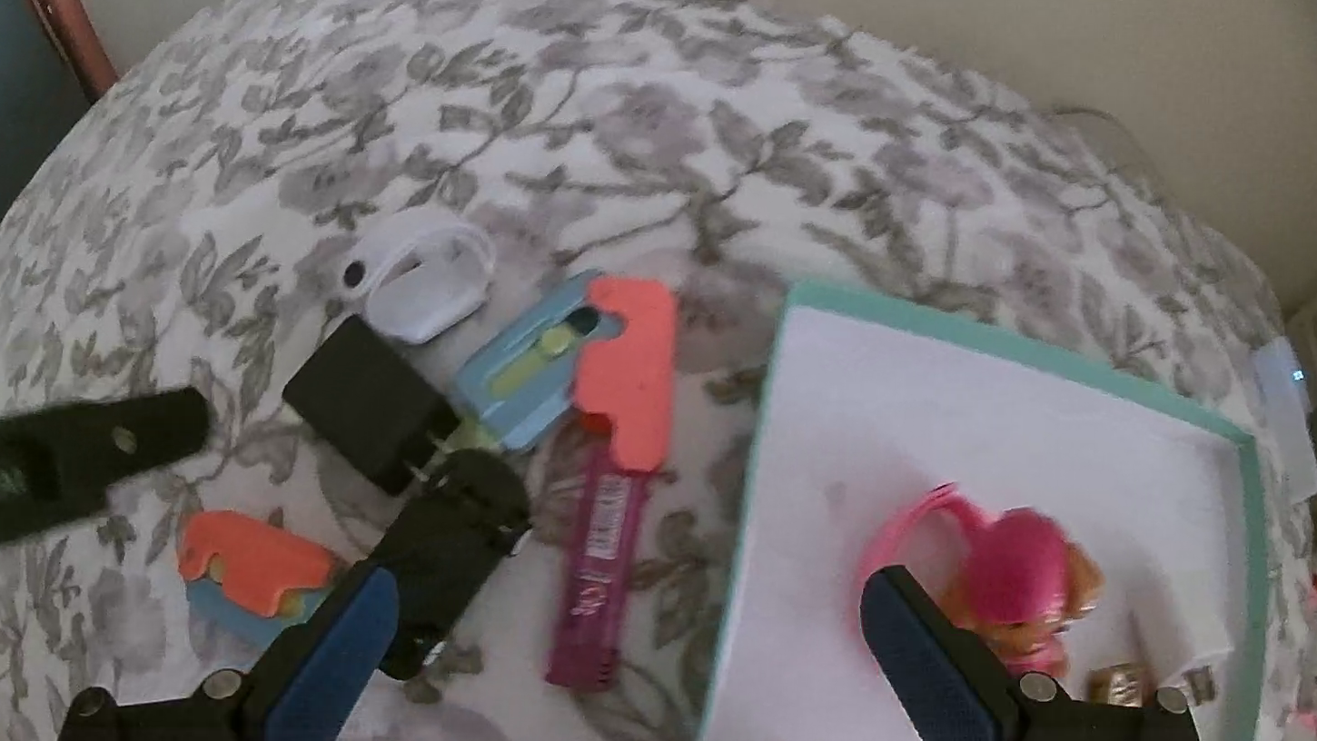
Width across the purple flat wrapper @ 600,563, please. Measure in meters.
0.020 meters.
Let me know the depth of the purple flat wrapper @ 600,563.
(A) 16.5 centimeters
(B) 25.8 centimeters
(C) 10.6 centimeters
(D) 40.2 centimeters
(A) 16.5 centimeters
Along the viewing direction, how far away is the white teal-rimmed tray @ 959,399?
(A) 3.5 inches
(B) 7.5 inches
(B) 7.5 inches
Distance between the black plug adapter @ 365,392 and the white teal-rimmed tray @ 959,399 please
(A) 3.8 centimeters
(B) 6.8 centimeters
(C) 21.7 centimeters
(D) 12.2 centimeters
(C) 21.7 centimeters
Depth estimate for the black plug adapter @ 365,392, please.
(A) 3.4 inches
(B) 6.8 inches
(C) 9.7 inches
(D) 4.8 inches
(B) 6.8 inches
